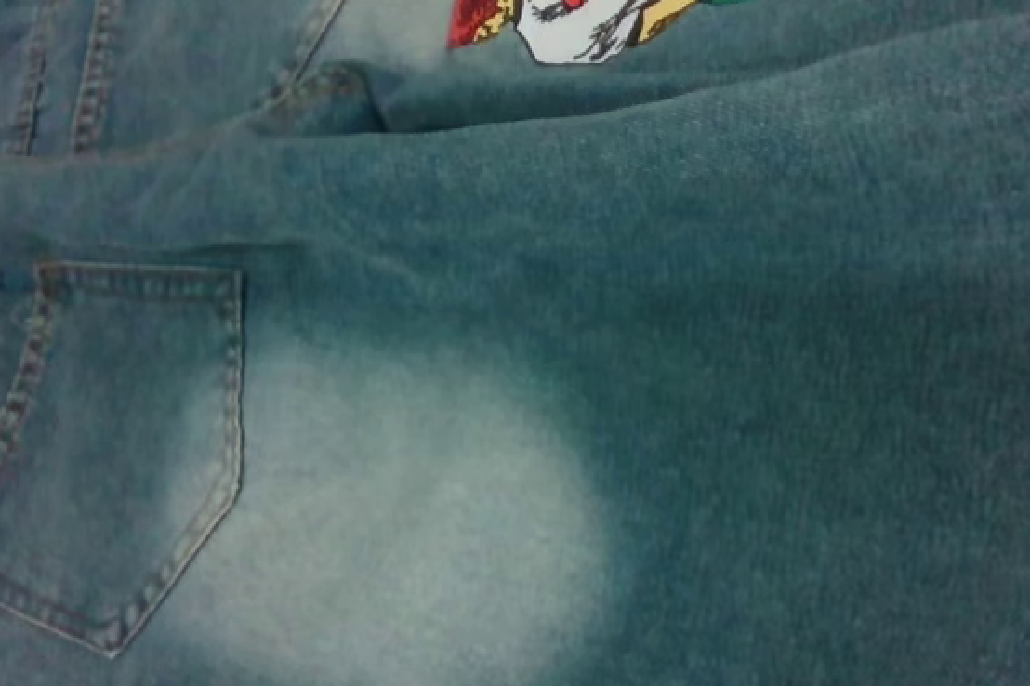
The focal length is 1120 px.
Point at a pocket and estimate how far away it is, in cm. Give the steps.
Position in the image: (118, 419)
Opposite edges: (117, 266), (117, 655)
Size in the image = 655 - 266 = 389 px
Real size ≈ 12.0 cm
Depth = focal length * real size / size in the image = 1120 * 12.0 / 389 = 34.6 cm
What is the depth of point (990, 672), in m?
0.20
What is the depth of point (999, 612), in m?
0.20
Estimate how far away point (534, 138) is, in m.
0.26
